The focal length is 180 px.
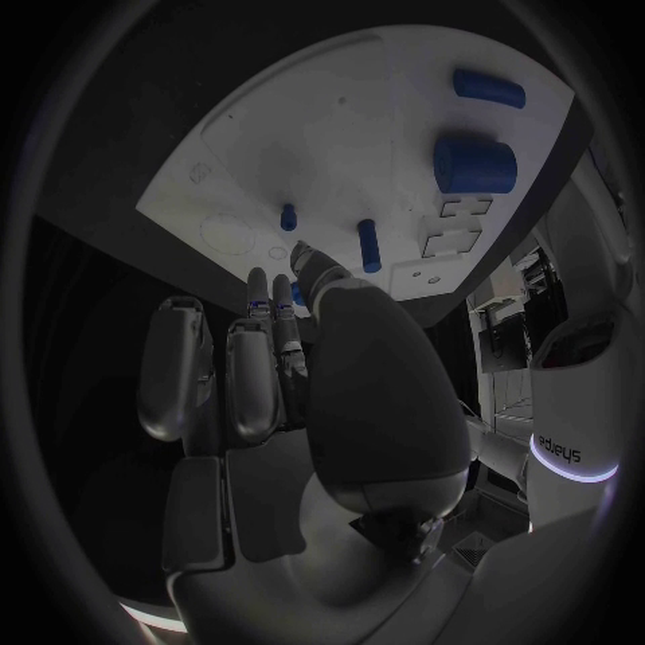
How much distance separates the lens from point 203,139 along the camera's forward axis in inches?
2.87

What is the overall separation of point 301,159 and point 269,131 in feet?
0.086

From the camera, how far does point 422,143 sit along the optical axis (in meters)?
0.091

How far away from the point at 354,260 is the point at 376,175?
0.367 ft

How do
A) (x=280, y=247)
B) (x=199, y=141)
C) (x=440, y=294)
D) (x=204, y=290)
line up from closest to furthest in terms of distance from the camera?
1. (x=199, y=141)
2. (x=280, y=247)
3. (x=204, y=290)
4. (x=440, y=294)

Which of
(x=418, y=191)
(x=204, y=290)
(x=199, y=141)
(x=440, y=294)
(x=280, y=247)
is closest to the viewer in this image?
(x=199, y=141)

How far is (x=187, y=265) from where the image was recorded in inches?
8.31

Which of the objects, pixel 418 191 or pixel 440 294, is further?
pixel 440 294

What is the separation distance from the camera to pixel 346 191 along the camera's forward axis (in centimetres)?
12.4

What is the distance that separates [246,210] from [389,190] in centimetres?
12.4

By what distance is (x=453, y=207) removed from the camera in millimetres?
128

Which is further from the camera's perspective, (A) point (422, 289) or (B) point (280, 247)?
(A) point (422, 289)

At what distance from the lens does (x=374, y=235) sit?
0.488 ft

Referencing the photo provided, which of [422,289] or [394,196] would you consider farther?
[422,289]

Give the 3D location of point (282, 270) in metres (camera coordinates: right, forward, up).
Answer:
(-0.050, 0.248, 0.058)

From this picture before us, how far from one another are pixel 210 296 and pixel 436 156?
0.373 meters

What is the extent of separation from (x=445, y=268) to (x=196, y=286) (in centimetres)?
41.6

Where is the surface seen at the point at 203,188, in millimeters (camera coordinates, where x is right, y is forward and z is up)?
(-95, 116, 88)

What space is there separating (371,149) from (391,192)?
0.052 metres

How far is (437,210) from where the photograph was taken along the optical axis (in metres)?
0.143

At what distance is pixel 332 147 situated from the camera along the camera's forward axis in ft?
0.303

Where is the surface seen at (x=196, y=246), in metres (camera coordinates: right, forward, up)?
(-0.143, 0.178, 0.071)

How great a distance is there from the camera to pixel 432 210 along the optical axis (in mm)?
149
